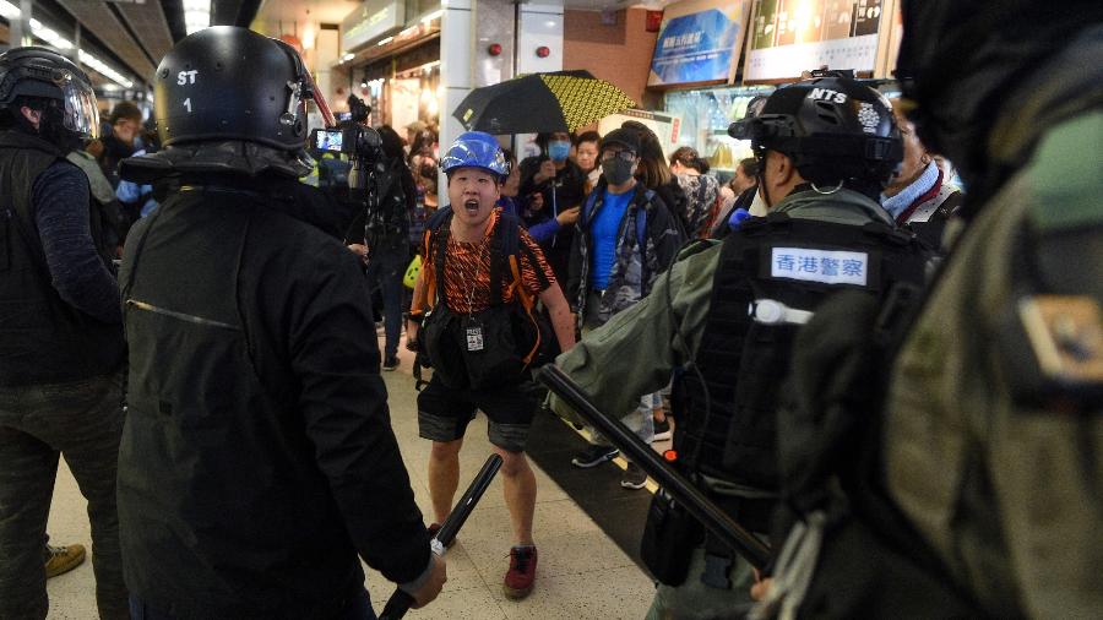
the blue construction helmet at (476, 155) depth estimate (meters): 3.099
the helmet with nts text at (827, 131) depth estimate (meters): 2.016
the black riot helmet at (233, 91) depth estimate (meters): 1.940
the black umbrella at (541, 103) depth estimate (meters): 4.616
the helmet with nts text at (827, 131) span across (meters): 0.205
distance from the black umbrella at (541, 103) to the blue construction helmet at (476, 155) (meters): 1.589
